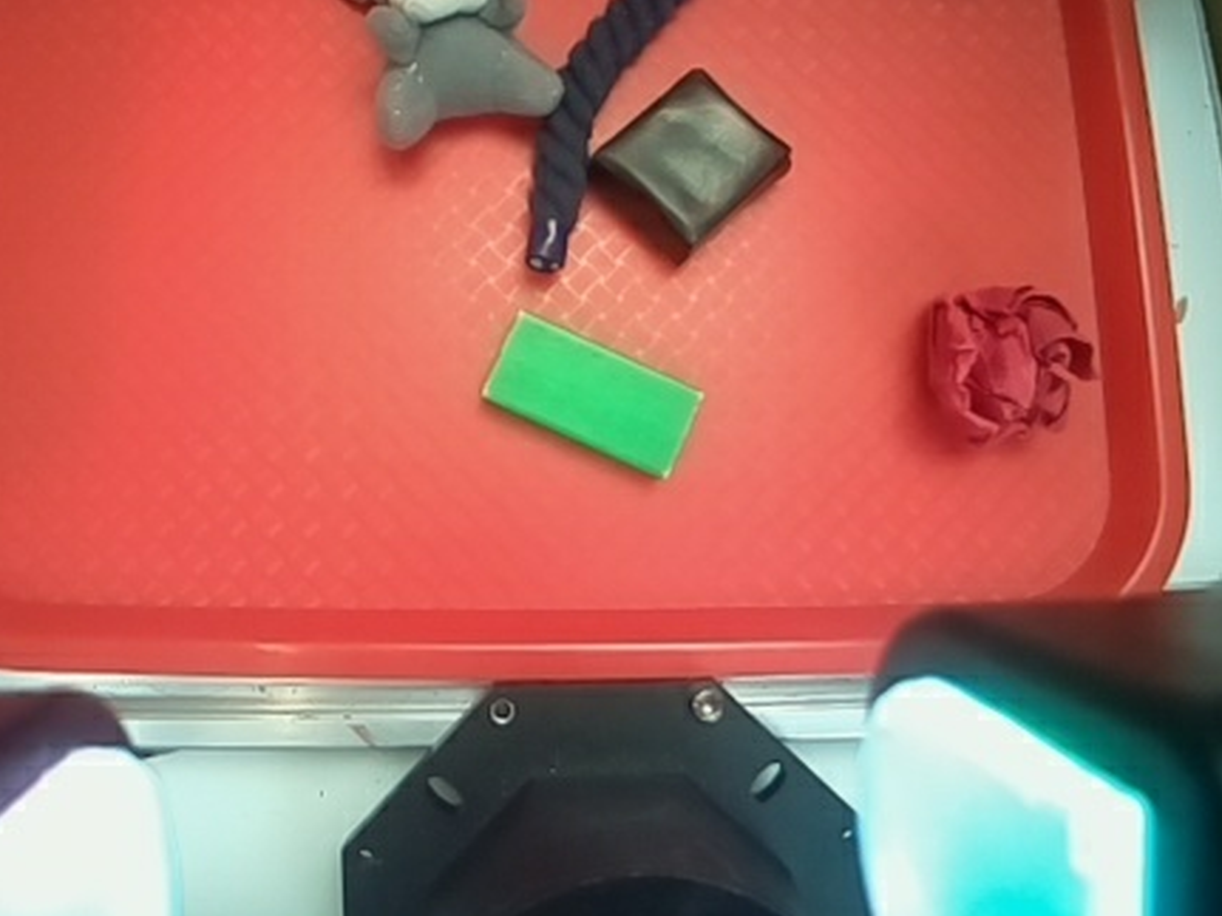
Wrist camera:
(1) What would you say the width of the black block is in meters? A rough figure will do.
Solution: 0.04 m.
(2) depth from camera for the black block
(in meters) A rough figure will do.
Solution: 0.29 m.
